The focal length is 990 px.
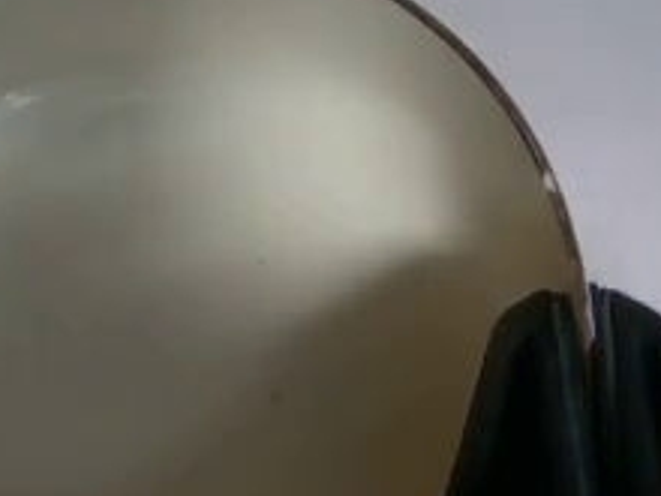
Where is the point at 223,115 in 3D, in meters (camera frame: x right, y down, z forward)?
(-0.016, -0.020, 0.162)

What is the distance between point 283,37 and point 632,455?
0.302ft

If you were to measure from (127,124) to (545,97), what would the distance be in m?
0.070

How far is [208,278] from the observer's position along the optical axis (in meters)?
0.163

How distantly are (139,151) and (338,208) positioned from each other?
0.113ft

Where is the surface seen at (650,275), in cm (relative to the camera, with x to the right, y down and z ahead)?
(5.4, 0.4, 15.8)

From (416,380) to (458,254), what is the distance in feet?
0.067

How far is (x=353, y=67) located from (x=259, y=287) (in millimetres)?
37

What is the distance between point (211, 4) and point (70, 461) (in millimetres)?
74

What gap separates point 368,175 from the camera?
15.3cm

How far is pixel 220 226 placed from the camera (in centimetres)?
16.3

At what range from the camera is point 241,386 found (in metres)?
0.159

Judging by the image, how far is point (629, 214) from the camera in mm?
162

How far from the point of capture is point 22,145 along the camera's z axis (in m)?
0.171

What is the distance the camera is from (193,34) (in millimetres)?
159

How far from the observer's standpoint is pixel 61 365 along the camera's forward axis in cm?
16.6

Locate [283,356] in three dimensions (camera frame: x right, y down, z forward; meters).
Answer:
(-0.007, 0.017, 0.157)

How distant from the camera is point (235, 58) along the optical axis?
0.158m
